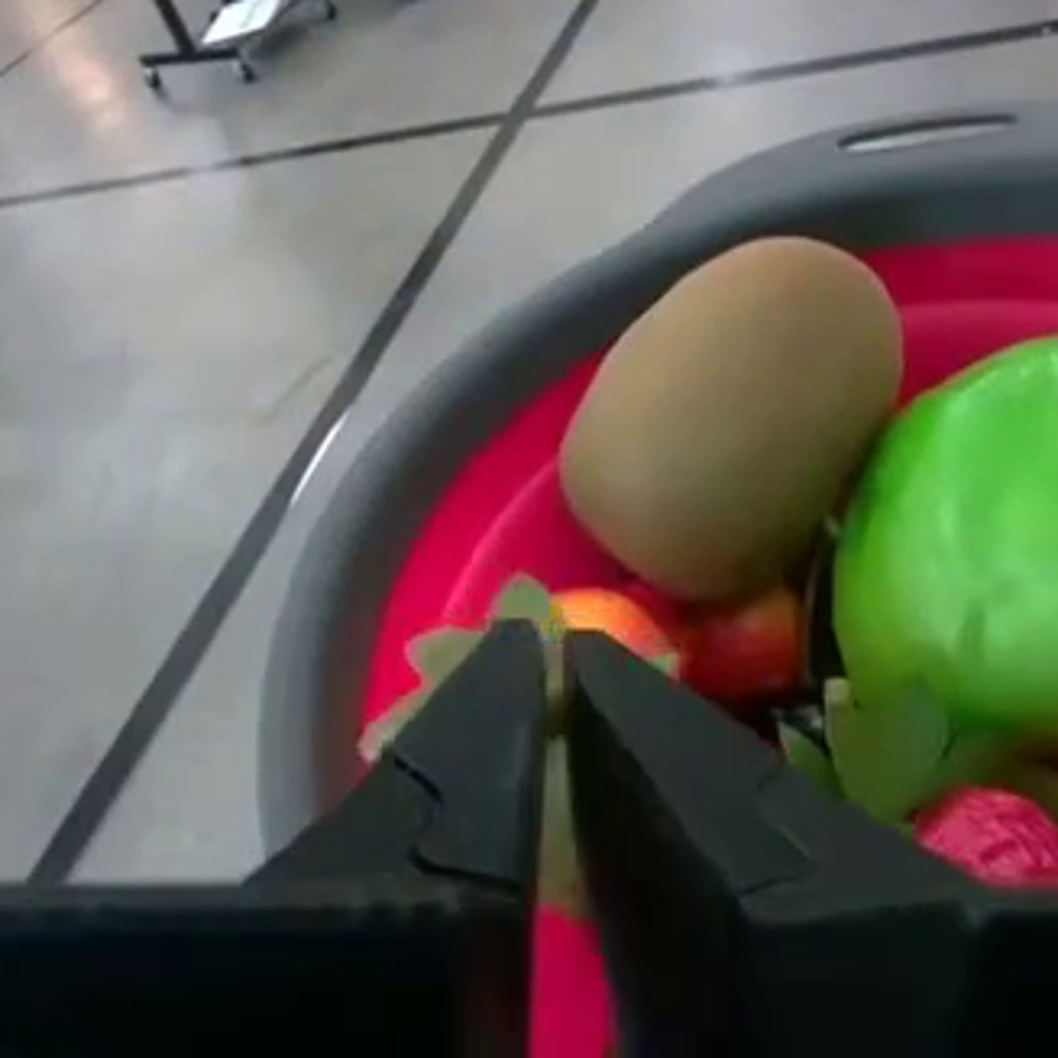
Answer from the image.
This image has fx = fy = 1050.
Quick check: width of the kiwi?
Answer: 47 mm
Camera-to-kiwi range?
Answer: 178 mm
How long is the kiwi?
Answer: 69 mm
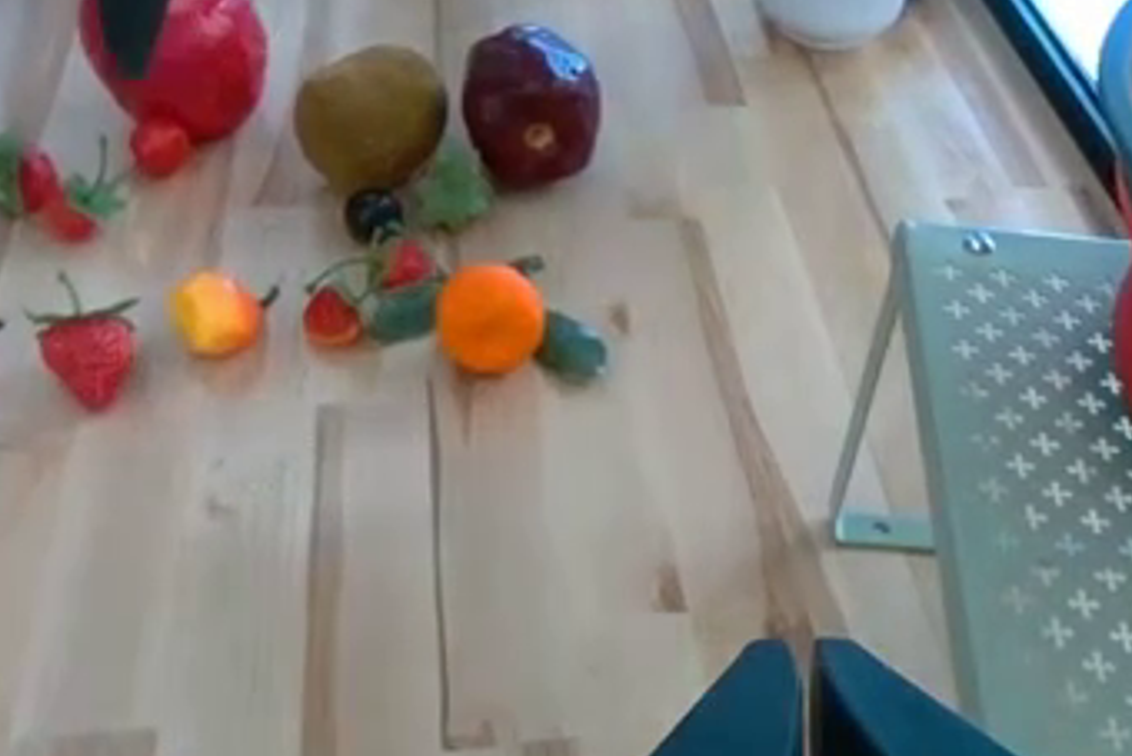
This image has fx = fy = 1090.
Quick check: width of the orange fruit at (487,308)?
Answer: 42 mm
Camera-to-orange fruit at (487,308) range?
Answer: 425 mm
